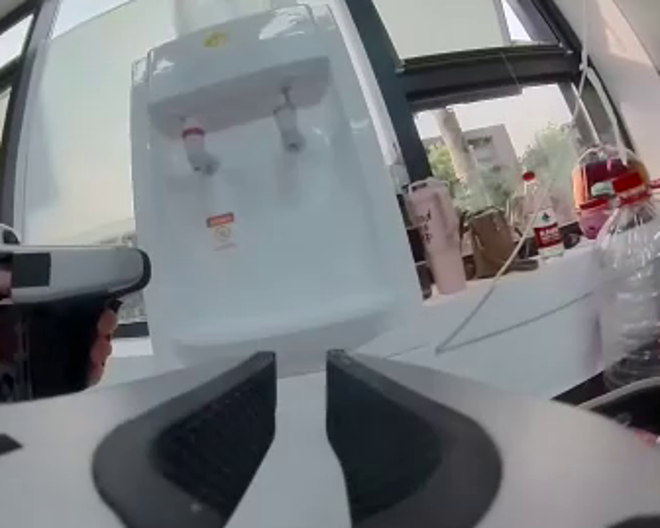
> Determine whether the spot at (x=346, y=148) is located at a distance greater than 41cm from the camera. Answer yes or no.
no
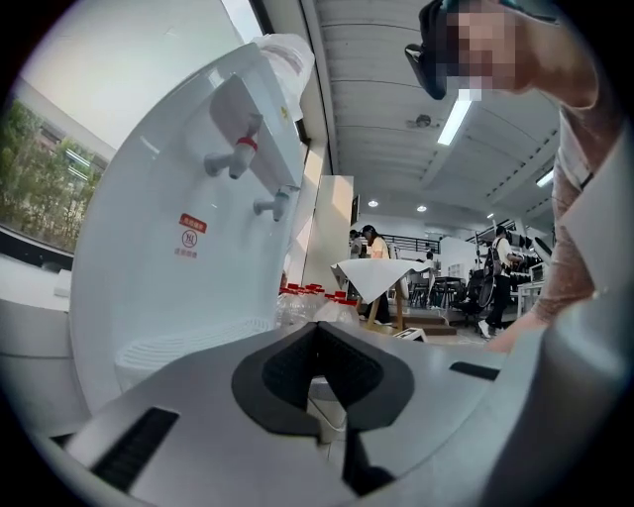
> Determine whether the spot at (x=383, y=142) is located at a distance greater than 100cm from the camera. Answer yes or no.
yes
